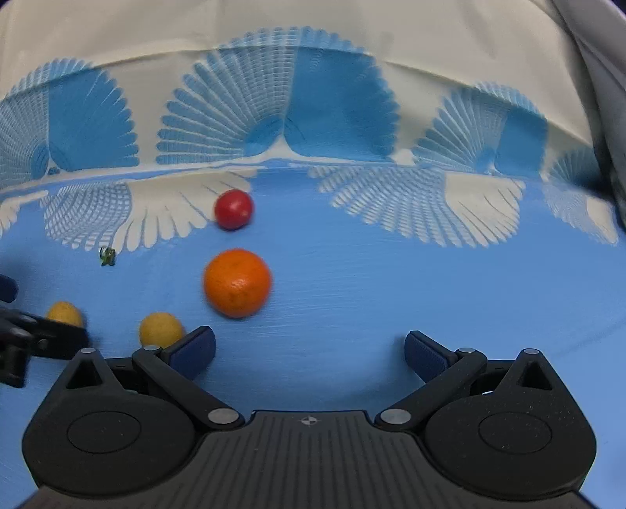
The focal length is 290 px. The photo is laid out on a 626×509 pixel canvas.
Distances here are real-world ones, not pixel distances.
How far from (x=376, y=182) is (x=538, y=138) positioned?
31.9 centimetres

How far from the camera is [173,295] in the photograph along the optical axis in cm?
16.3

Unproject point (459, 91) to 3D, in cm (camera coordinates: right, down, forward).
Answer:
(18.2, -20.9, 27.9)

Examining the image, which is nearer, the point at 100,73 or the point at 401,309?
the point at 401,309

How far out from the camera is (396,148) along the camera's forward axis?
0.312 m

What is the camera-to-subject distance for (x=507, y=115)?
0.984 feet

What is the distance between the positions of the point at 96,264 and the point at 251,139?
0.199 metres

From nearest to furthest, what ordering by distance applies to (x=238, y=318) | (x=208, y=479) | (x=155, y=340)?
1. (x=208, y=479)
2. (x=155, y=340)
3. (x=238, y=318)

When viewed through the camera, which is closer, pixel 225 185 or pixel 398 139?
pixel 225 185

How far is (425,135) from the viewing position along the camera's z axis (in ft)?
1.000

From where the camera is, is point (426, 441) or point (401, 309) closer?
point (426, 441)

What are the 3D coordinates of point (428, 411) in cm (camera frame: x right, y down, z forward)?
(2.8, 3.5, 5.8)

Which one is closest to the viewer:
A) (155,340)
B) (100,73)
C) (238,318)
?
(155,340)

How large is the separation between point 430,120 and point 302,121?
15.1 cm

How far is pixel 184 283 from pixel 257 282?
0.056 meters

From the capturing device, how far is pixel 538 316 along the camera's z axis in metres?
0.161

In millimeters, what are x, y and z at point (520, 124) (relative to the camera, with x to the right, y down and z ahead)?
(306, -201, 309)

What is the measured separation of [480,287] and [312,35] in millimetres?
281

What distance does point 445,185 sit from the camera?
277 mm

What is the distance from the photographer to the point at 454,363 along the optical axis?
0.079m

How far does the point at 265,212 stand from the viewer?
8.97 inches

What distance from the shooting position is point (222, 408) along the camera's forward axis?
0.060 meters

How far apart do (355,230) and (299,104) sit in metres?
0.157
